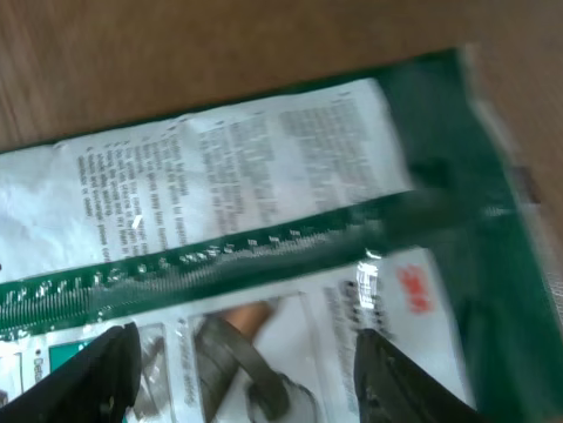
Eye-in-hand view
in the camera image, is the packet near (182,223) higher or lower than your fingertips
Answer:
Higher.
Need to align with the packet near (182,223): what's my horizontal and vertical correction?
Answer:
2.1 centimeters to the left; 0.6 centimeters up.
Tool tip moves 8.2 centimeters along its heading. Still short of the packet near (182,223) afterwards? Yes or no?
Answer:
No.
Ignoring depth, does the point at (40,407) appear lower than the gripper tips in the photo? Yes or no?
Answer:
Yes.
